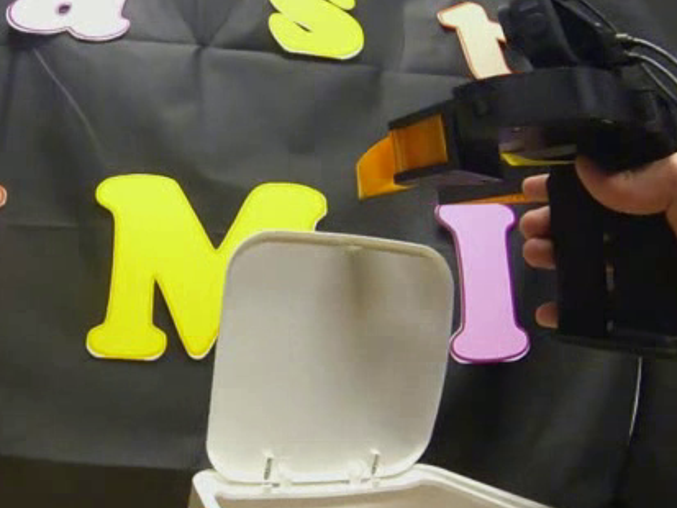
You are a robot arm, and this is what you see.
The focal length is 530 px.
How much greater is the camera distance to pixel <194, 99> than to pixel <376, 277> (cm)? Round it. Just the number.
37
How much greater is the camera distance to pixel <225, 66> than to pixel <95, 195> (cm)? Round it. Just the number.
14
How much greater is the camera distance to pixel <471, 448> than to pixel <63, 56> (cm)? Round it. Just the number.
13
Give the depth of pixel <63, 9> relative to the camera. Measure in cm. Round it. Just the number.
70
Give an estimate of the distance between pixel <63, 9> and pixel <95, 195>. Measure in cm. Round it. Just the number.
40
